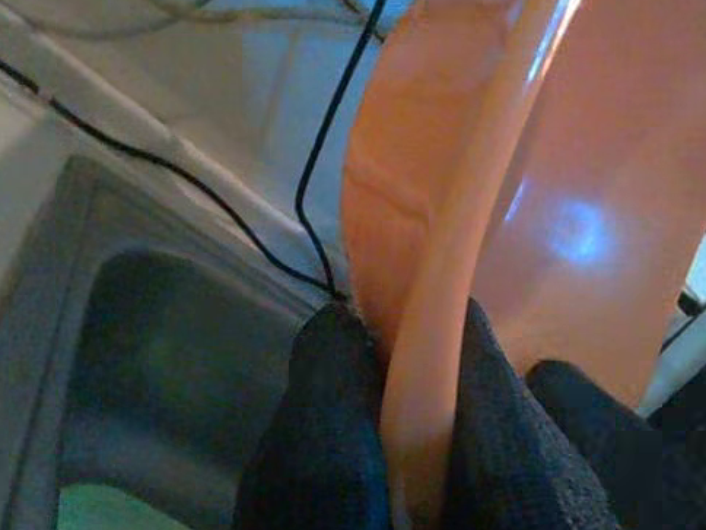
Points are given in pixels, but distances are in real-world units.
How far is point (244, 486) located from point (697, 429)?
601 millimetres

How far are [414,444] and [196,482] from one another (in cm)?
45.0

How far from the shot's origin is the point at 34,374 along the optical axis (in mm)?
202

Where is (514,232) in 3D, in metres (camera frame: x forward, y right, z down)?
(0.191, 0.052, -0.010)

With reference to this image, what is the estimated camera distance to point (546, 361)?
199mm

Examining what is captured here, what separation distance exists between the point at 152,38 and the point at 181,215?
12.8cm

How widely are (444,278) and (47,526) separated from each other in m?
0.157

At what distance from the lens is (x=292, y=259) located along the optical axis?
515mm

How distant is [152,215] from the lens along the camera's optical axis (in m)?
0.394

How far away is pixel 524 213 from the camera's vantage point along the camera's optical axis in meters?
0.192

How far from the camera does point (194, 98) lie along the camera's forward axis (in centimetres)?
45.0

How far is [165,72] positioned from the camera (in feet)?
1.426

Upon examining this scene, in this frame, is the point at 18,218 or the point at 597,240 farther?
the point at 18,218

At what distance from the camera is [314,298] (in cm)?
50.4

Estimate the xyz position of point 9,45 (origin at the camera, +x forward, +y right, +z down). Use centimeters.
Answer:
(38.5, -22.8, -14.5)

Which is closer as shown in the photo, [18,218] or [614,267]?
[614,267]

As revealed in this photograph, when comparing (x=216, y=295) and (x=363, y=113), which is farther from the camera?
(x=216, y=295)

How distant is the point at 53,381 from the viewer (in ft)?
0.681

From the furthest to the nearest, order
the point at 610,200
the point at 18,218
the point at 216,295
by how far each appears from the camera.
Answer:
the point at 216,295 → the point at 18,218 → the point at 610,200

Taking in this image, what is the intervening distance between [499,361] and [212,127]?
43.2 centimetres

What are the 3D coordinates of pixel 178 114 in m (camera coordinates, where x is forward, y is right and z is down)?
(0.452, -0.134, -0.115)

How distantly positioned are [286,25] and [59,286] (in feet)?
0.904

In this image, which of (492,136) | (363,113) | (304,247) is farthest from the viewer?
(304,247)
